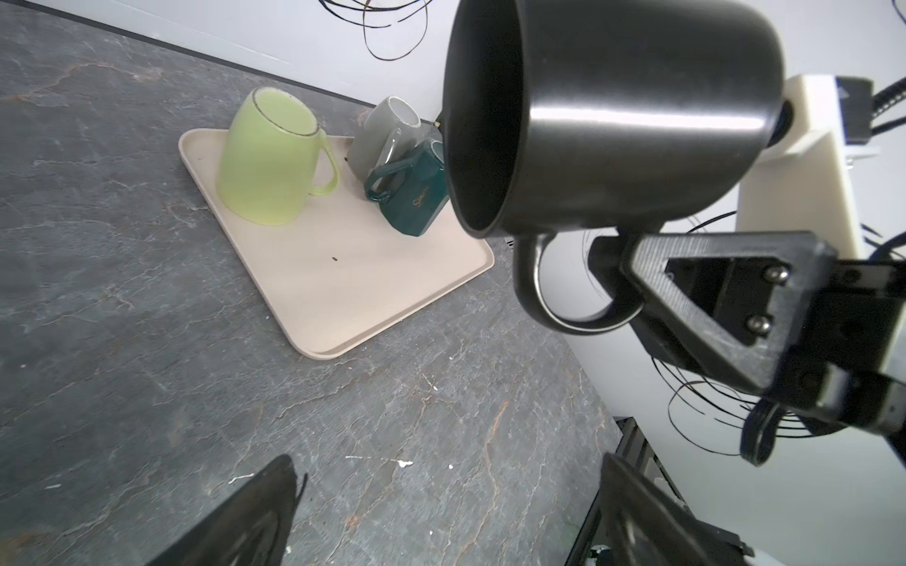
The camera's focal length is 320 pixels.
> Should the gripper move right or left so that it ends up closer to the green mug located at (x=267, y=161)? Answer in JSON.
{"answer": "left"}
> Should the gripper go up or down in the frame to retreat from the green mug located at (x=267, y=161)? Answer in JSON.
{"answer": "down"}
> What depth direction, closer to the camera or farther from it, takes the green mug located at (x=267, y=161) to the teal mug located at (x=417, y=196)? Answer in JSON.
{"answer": "farther"}
